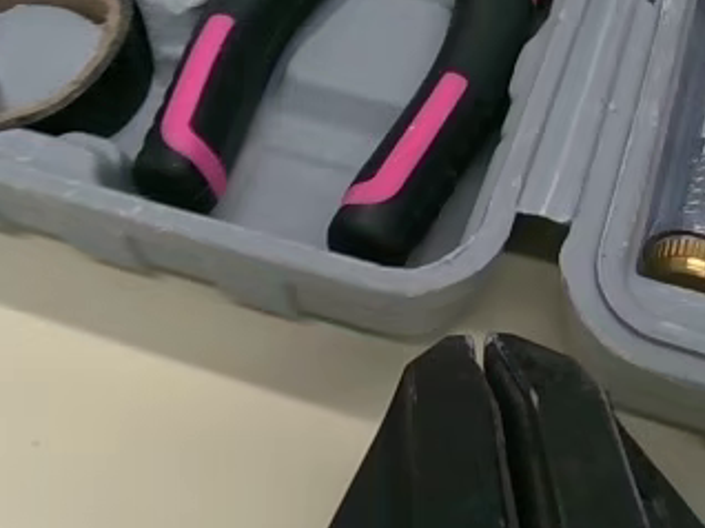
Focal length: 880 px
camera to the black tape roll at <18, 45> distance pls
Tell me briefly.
156 millimeters, roughly.
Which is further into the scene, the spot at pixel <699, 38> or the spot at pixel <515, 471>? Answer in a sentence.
The spot at pixel <699, 38> is further.
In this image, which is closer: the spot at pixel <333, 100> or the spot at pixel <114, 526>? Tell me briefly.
The spot at pixel <114, 526>.
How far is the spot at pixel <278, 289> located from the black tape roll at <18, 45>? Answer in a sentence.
The distance is about 71 millimeters.
